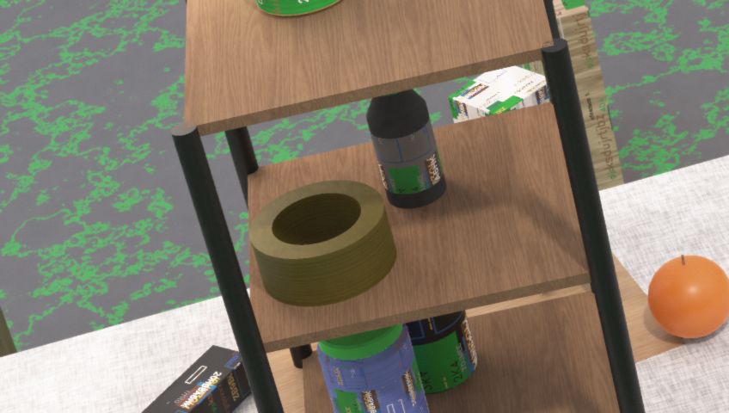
At what distance from the camera does the jar at (373,372) appear? No need to be exact. Tell me briefly.
Answer: 7 feet.
At what distance from the camera does the bottle at (406,149) appear? No need to be exact. Tell me briefly.
Answer: 7 feet.
At what distance from the camera does the spot at pixel (236,163) appear? No need to be exact. Tell me briefly.
Answer: 7 feet.
At what distance from the camera does the spot at pixel (513,125) appear? No need to be exact. Tell me briefly.
Answer: 7 feet.
At what distance from the camera does the spot at pixel (251,228) appear? No need to be exact. Tell me briefly.
Answer: 7 feet.
